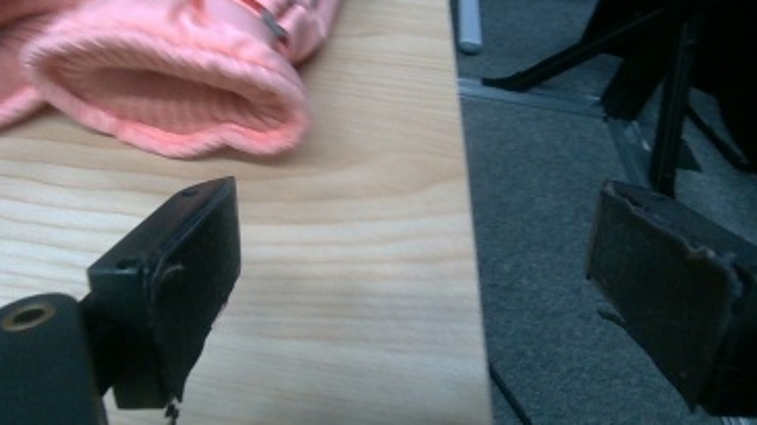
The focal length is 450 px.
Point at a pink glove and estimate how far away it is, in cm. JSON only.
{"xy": [162, 65], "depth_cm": 14.6}
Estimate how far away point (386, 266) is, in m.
0.154
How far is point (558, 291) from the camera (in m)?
0.860
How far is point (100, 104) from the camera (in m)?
0.170
